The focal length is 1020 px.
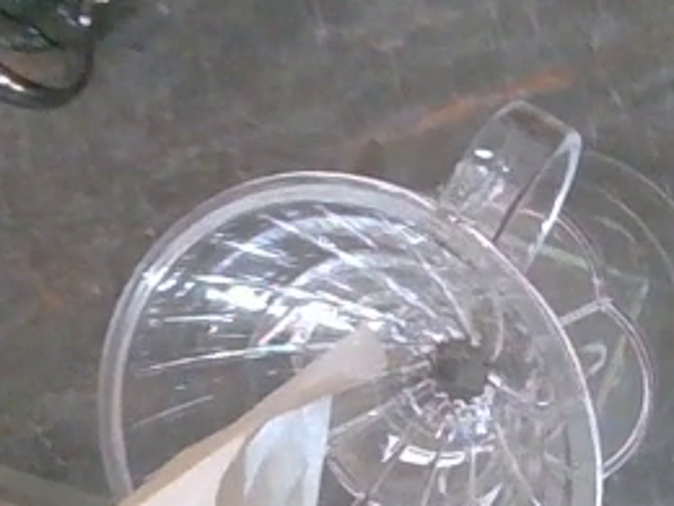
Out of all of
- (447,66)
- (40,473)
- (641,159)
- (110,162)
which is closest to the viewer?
(641,159)

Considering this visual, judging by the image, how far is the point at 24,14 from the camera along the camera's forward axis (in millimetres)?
373

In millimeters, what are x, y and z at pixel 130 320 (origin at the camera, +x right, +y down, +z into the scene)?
(-43, 14, 209)

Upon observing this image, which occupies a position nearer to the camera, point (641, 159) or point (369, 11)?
point (641, 159)

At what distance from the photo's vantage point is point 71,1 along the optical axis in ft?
1.257

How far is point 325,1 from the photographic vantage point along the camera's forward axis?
0.371 m

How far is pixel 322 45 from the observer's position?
1.225ft

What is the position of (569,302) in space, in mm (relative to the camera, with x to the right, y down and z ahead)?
(75, 17, 337)

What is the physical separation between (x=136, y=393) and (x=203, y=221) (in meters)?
0.044

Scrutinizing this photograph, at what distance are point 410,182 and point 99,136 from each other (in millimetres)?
140

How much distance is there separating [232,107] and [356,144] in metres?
0.055

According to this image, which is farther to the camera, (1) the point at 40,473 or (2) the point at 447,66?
(1) the point at 40,473

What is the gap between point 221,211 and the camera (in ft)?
0.645

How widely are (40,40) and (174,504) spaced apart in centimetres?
29.7

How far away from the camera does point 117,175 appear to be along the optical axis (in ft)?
1.382

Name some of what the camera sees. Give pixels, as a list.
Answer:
- clear dripper (473, 489)

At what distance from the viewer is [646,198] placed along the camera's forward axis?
0.328m

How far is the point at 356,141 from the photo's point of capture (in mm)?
371
